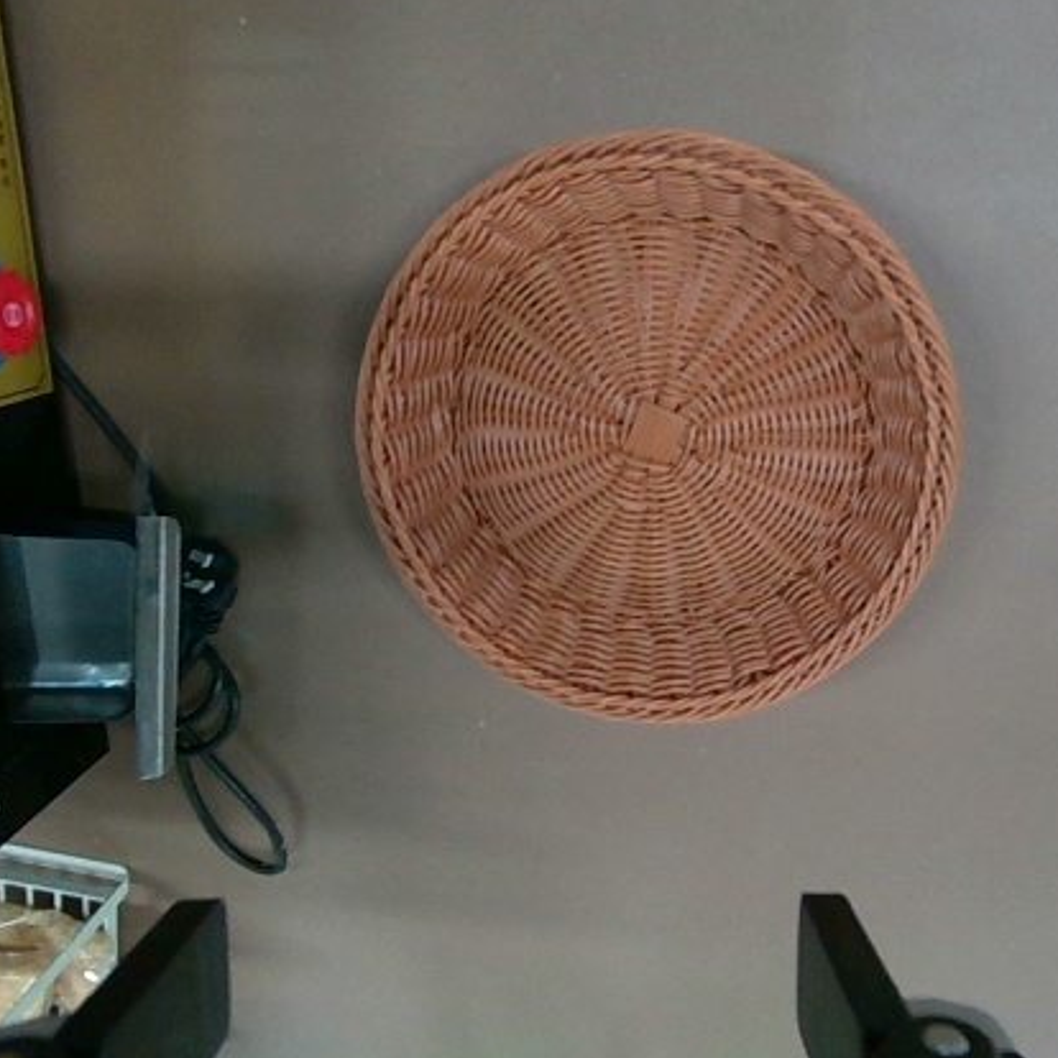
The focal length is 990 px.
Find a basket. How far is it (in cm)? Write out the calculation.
Location: (660, 392)
Endpoints: (356, 426), (957, 426)
Apparent size = 957 - 356 = 601 px
Real size ≈ 29.1 cm
Distance = focal length · real size / apparent size = 990 · 29.1 / 601 = 47.9 cm
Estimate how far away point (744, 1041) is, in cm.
66.3
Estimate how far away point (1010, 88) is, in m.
0.467
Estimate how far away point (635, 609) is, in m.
0.551
